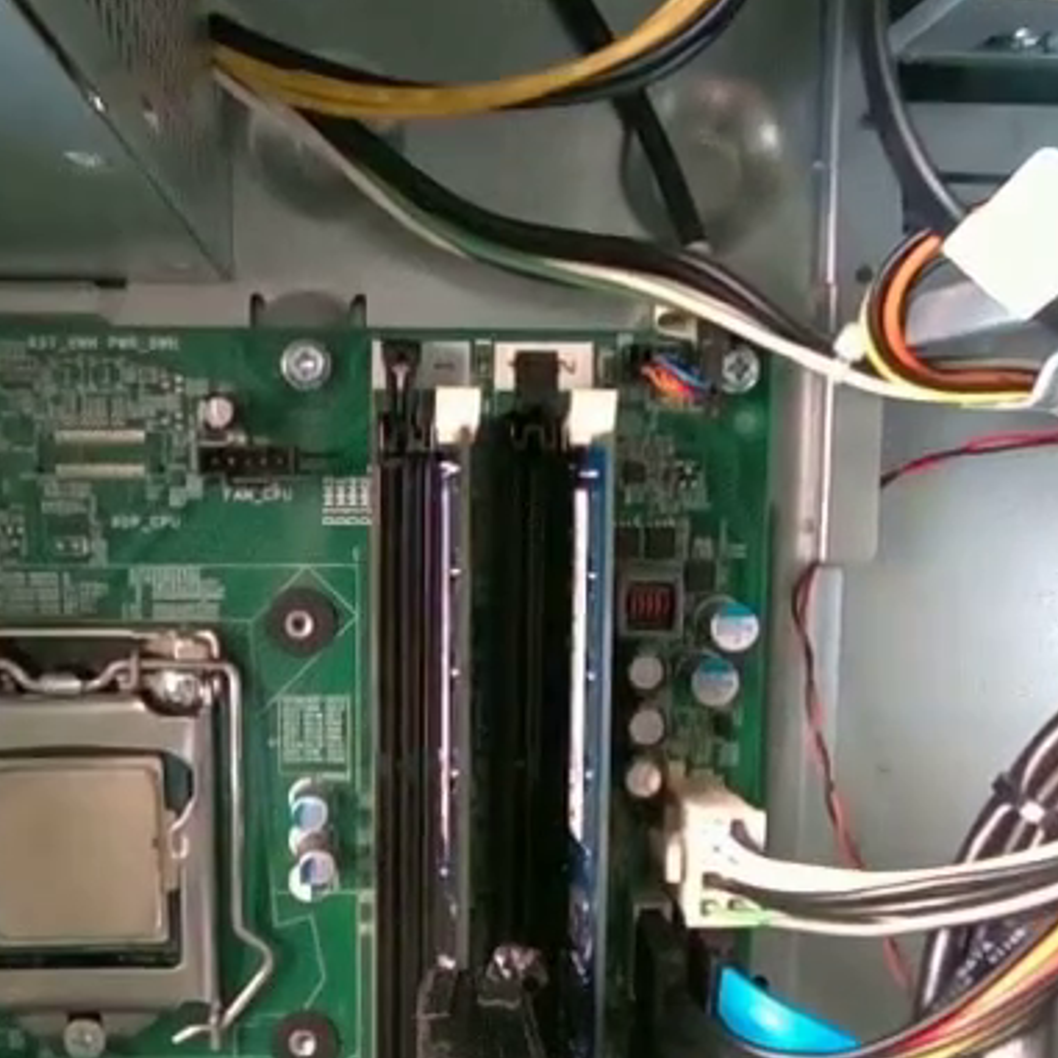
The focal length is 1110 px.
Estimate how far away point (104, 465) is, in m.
0.185
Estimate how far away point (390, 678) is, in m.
0.186
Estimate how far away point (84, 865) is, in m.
0.186
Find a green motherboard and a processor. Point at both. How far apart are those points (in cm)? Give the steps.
Green motherboard: pixel (48, 498), depth ≈ 18.5 cm
Processor: pixel (73, 853), depth ≈ 18.5 cm
Gap in the image plane ≈ 6.0 cm
Depth gap = 18.5 - 18.5 = 0.0 cm
Straight-line distance = sqrt(gap in the image plane^2 + depth gap^2) = sqrt(6.0^2 + 0.0^2) = 6.0 cm
